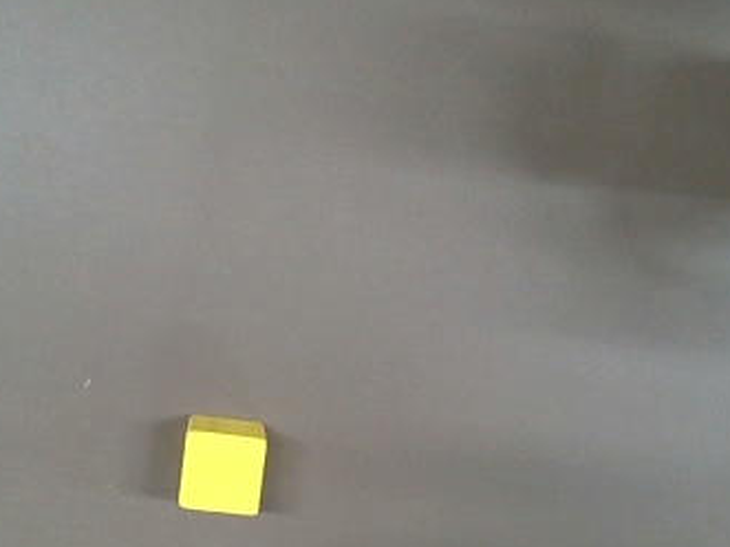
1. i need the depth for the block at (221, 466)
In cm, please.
About 51.5 cm from the camera.
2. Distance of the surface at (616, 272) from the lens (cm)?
Around 59.6 cm.
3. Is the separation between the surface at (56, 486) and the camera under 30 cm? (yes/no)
No.
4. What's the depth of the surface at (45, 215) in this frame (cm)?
53.7 cm or so.
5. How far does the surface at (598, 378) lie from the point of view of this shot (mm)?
I'd say 599 mm.
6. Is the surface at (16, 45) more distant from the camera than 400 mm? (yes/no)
Yes.
